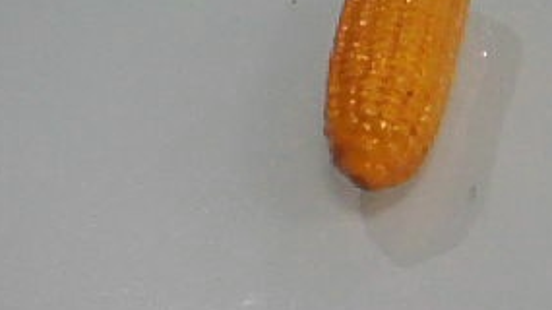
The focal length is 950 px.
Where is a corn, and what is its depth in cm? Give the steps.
Position in the image: (403, 47)
Edge pixels: (335, 36), (457, 60)
Apparent size = sqrt((457 - 335)^2 + (60 - 36)^2) = 124 px
Real size: about 4.3 cm
Depth = focal length * real size / apparent size = 950 * 4.3 / 124 = 32.9 cm
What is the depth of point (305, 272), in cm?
30.6
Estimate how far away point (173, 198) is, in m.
0.345
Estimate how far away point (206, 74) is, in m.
0.397
